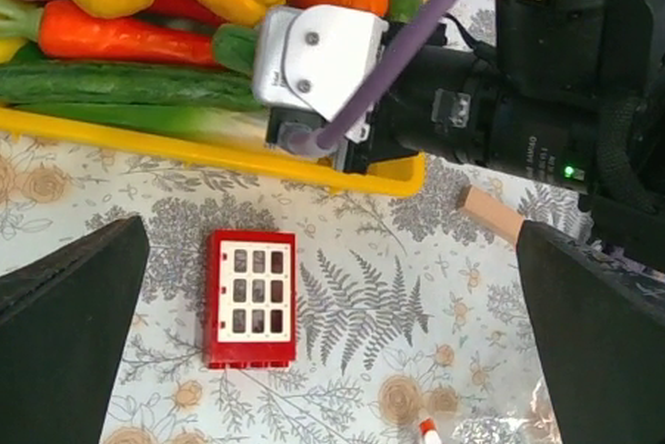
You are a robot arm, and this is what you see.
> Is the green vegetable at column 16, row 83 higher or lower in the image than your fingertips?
higher
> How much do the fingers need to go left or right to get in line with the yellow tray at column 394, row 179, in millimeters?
48 mm to the right
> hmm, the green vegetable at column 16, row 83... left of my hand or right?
left
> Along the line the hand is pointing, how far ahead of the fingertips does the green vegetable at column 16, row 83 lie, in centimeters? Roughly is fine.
about 21 cm
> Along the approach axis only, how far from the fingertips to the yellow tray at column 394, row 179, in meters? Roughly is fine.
about 0.24 m
